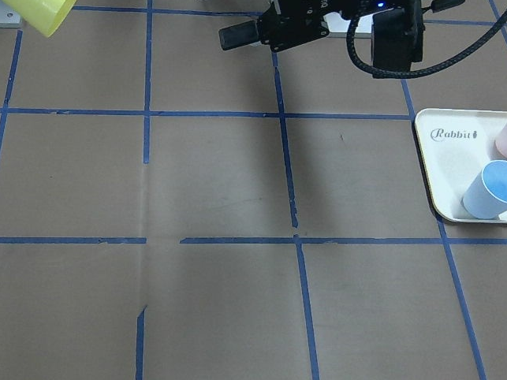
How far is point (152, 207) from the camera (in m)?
0.878
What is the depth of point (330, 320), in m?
0.802
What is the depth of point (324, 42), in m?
1.081
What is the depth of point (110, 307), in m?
0.797
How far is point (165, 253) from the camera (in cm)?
83.8
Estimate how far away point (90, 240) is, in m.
0.845
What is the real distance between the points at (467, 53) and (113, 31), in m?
0.693
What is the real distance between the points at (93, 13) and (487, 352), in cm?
88.7
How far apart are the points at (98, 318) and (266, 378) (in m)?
0.249
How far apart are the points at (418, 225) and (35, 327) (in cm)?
60.9
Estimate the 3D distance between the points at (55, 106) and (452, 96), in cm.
72.6
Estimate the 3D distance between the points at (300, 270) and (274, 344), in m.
0.119
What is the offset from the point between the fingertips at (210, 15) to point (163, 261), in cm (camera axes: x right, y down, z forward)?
-5.8, 28.9, 32.6
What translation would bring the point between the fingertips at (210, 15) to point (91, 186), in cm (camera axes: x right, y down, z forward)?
-17.9, 17.8, 38.7
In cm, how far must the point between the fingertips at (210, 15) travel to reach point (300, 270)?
46.8
